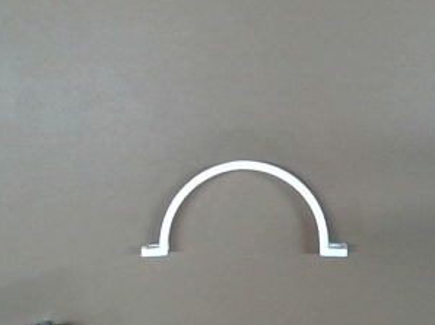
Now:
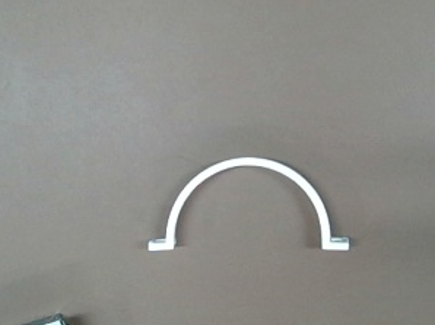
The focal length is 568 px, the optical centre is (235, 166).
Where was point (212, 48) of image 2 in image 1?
[208, 48]
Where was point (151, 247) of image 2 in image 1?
[144, 252]
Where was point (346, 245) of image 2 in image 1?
[344, 251]
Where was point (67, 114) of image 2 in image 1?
[58, 114]
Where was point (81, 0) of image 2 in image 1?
out of view
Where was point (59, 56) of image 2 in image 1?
[49, 54]
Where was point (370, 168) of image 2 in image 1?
[369, 172]
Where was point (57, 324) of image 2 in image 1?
out of view
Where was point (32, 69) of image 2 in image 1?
[21, 67]
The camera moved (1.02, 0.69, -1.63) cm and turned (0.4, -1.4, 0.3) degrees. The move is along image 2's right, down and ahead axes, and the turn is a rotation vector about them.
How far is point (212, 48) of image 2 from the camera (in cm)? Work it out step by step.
Match in image 1: (208, 48)
Lens distortion: small
Without the rotation = (208, 48) rotated by (-0.4, 1.4, -0.3) degrees = (221, 52)
Parallax in x = 221 - 212 = 9 px, too small to triangulate
Depth by eye ≈ 56.9 cm
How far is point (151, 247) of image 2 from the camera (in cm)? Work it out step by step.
Match in image 1: (144, 252)
Lens distortion: small
Without the rotation = (144, 252) rotated by (-0.4, 1.4, -0.3) degrees = (159, 256)
Parallax in y = 256 - 247 = 9 px, too small to triangulate
Depth by eye ≈ 56.3 cm
